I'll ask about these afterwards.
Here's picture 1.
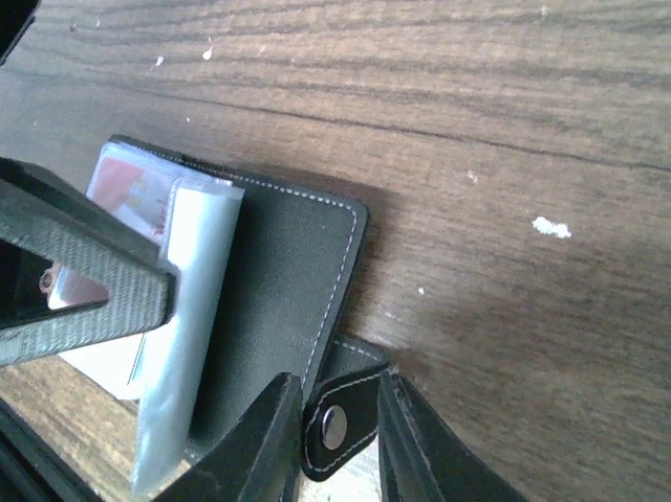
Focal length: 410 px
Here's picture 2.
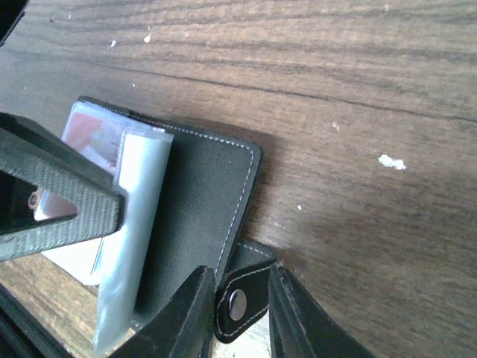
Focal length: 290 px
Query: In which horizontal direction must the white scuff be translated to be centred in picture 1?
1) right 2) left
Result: 2) left
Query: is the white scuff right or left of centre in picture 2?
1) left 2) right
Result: 2) right
